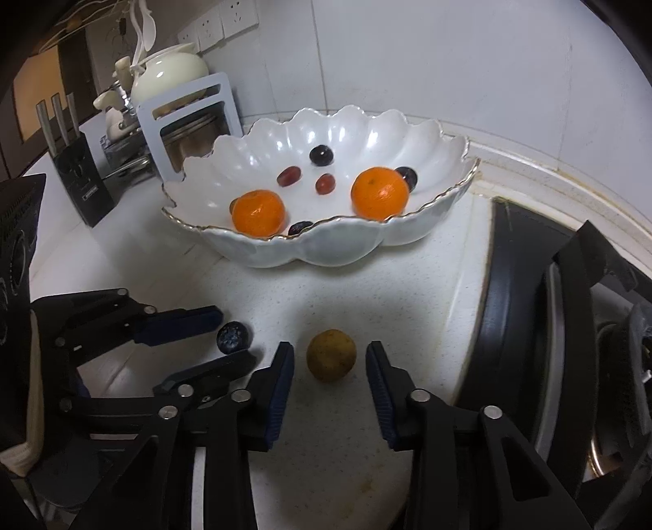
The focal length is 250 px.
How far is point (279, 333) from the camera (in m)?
0.156
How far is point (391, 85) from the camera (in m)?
0.250
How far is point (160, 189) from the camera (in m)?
0.379
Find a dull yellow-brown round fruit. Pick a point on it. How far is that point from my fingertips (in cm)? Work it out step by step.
Where the fingertips would meet: at (331, 349), depth ≈ 12.9 cm
Dull yellow-brown round fruit: at (331, 350), depth ≈ 12.2 cm
Forward = object depth − fingertip depth = 12.2 − 12.9 = -0.7 cm
Right of the fingertips ≈ 0.0 cm
Down from the fingertips ≈ -0.2 cm
Total distance = √(forward² + right² + down²) = √((-0.7)² + 0.0² + (-0.2)²) = 0.7 cm
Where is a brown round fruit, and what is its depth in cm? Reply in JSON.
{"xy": [324, 184], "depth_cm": 23.8}
